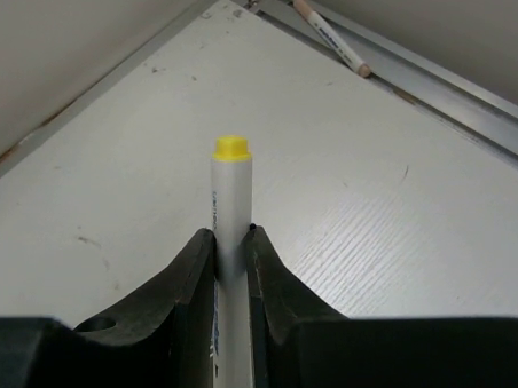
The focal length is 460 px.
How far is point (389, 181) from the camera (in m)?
0.34
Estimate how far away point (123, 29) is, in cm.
46.3
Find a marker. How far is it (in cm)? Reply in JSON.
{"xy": [313, 18], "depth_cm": 45.0}
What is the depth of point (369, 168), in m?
0.35
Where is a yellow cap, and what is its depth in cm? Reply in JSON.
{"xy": [232, 148], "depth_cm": 14.1}
